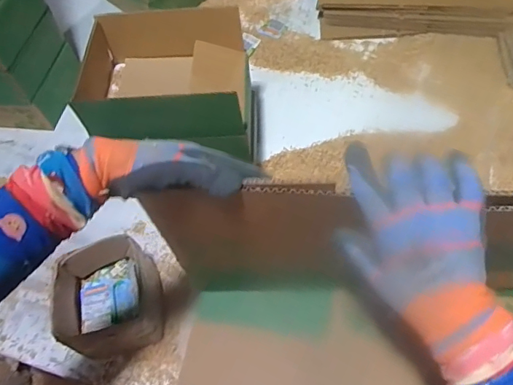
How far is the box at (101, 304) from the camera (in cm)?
69.2
